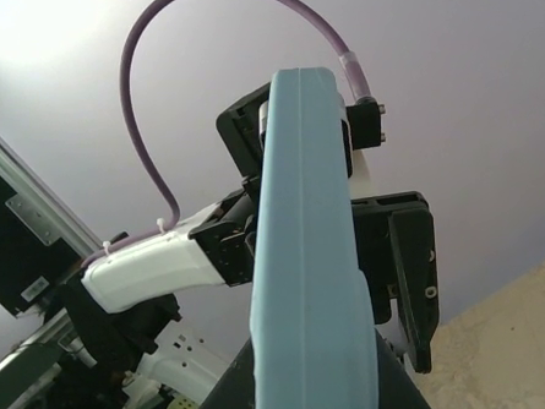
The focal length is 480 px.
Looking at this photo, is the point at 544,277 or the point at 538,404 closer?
the point at 538,404

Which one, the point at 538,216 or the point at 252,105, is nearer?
the point at 252,105

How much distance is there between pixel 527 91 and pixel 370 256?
1.836 feet

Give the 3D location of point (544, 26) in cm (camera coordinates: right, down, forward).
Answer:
(38.4, -25.2, 63.4)

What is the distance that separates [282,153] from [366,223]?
0.172 m

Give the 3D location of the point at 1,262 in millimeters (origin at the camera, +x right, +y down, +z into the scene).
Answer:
(-482, 103, 900)

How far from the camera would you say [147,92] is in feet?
2.511

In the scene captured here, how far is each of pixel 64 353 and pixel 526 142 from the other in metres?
0.934

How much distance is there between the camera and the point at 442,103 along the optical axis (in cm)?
69.5

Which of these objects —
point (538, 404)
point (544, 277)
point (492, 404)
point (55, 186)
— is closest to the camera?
point (538, 404)

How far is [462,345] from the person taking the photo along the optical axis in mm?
690

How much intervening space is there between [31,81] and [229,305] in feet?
1.643

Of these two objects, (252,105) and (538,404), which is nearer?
(252,105)

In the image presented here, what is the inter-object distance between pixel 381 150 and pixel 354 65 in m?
0.487

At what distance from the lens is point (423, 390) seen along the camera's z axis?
682 millimetres

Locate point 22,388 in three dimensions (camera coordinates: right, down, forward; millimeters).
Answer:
(-463, 342, 942)

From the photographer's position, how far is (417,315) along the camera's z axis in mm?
198

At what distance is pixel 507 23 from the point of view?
64.1 centimetres

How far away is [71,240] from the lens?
877 millimetres

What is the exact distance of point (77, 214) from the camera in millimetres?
873

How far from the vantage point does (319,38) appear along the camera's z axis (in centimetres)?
69.1

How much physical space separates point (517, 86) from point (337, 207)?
28.11 inches

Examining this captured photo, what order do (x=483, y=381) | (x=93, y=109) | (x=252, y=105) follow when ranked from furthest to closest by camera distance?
(x=93, y=109) > (x=483, y=381) > (x=252, y=105)
